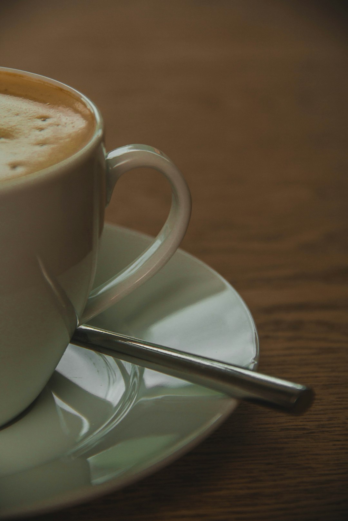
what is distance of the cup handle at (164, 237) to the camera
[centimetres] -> 26.3 centimetres
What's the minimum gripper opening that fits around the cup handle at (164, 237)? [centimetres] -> 2.4 centimetres
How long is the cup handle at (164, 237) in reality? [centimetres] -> 5.4 centimetres
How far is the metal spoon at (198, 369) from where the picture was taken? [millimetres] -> 243 millimetres
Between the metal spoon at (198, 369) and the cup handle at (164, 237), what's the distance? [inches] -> 1.7 inches
